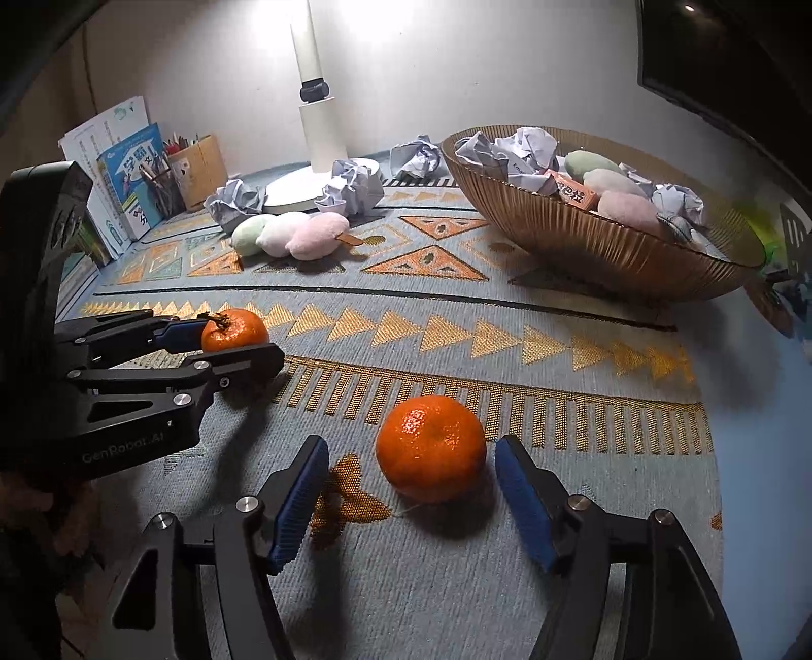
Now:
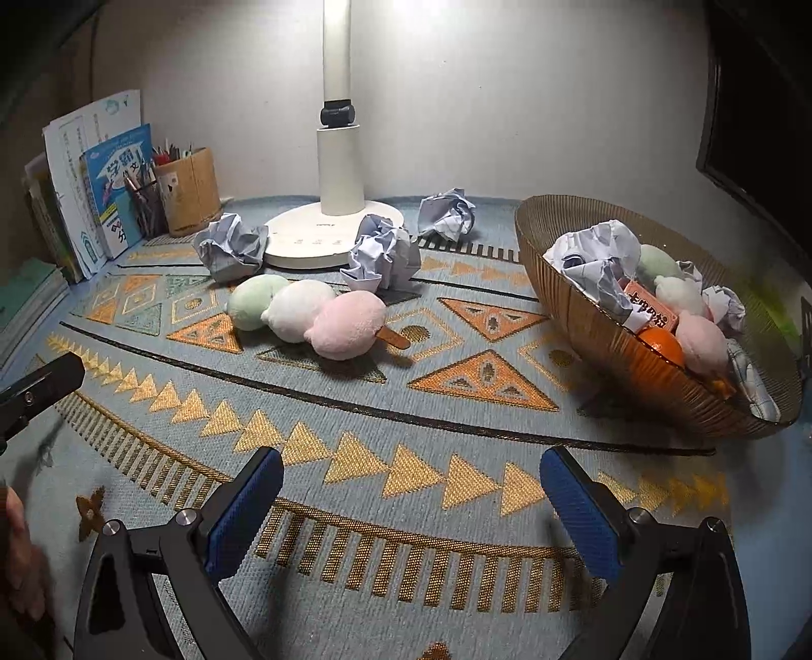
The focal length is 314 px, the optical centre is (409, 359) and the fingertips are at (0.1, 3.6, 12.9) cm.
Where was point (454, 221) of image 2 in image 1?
[418, 161]
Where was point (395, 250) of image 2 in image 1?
[357, 181]
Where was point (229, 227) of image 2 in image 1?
[233, 190]
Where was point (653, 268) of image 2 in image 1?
[581, 166]
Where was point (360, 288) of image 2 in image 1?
[328, 211]
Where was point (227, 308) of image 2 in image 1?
[231, 241]
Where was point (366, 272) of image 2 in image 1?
[334, 200]
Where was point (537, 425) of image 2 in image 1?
[465, 290]
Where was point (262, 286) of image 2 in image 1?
[256, 221]
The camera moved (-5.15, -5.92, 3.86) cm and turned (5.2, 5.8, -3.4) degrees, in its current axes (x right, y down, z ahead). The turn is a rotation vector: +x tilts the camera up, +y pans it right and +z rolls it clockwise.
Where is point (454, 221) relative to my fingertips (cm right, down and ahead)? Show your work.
Match in image 1: (418, 161)
Lens distortion: noticeable, but triangulation still works here
Without the rotation = (418, 161) rotated by (-5.2, -5.8, 3.4) degrees = (397, 199)
Shift in x = 397 − 454 = -57 px
Pixels from centre = 397 − 409 = -12 px
Depth = (focal length × move right − pixels from centre × move ahead) ÷ shift = (314 × (-5.15) − (-12) × 3.86) ÷ (-57) = (-1617.1 − (-46.32)) ÷ (-57) = -1570.78 ÷ (-57) = 27.6 cm
Right of the camera ≈ 4.2 cm
Down from the camera ≈ -13.1 cm
From the fingertips = (right, down, depth) − fingertips = (4.2, -13.1, 27.6) − (0.1, 3.6, 12.9) = (4.1, -16.7, 14.7) cm
Would the fingertips close on that exact spot? no
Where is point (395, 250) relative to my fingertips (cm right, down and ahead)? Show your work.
Match in image 1: (357, 181)
Lens distortion: too large to triangulate
Depth ≈ 20.4 cm
Right of the camera ≈ -1.0 cm
Down from the camera ≈ -7.5 cm
From the fingertips = (right, down, depth) − fingertips = (-1.0, -7.5, 20.4) − (0.1, 3.6, 12.9) = (-1.1, -11.1, 7.5) cm
Would the fingertips close on that exact spot? no
